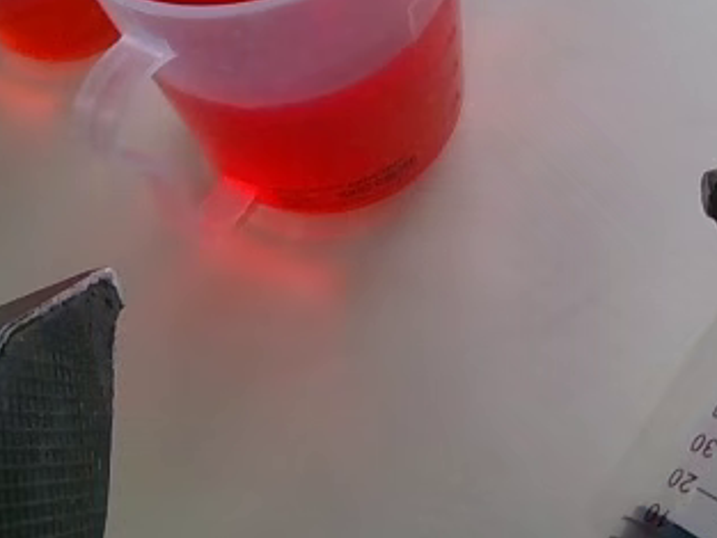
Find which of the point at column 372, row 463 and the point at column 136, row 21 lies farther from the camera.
point at column 372, row 463

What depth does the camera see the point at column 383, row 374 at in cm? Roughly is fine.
23

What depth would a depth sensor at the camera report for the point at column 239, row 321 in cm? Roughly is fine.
24

